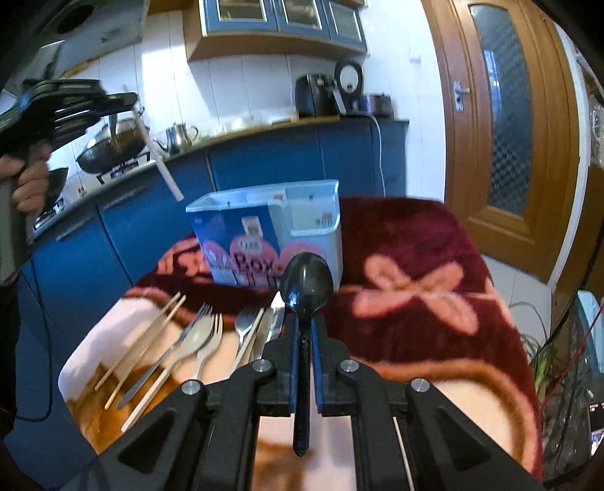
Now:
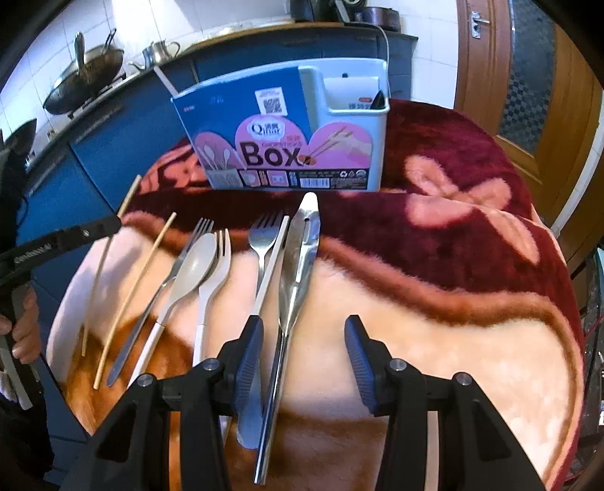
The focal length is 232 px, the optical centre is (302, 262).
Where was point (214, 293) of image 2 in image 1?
[207, 357]
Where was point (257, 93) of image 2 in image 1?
[242, 219]
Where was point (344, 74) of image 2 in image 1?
[311, 196]
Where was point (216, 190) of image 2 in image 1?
[216, 283]
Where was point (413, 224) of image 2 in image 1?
[356, 316]
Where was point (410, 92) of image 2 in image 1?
[405, 176]
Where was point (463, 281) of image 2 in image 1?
[389, 356]
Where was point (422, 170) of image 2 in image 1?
[379, 268]
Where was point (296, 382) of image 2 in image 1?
hidden
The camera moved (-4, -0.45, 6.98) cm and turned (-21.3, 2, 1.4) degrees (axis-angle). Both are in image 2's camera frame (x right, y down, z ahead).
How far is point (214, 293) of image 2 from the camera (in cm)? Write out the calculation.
In image 1: (207, 357)
Lens distortion: too large to triangulate
Depth ≈ 15.1 cm
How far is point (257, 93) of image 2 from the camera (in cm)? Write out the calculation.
In image 1: (242, 219)
Lens distortion: too large to triangulate
Depth ≈ 13.0 cm
